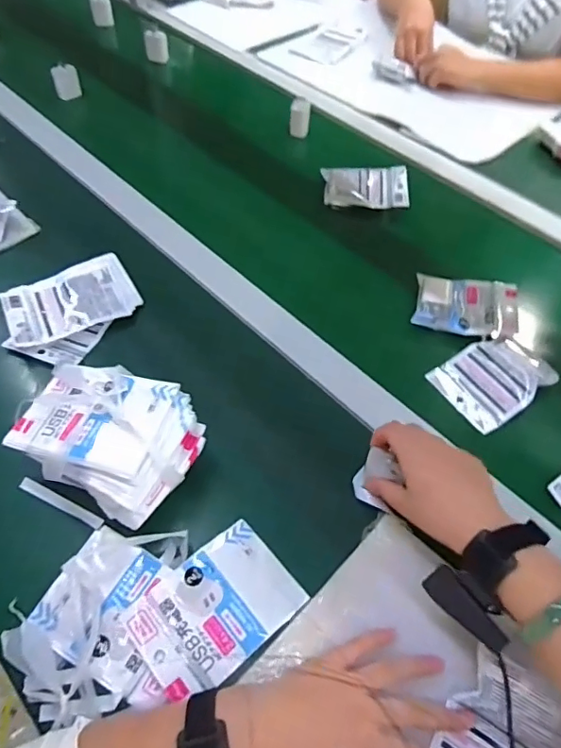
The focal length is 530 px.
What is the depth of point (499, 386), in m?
0.618
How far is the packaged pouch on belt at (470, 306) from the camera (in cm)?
69.2
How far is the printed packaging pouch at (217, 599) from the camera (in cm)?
46.7
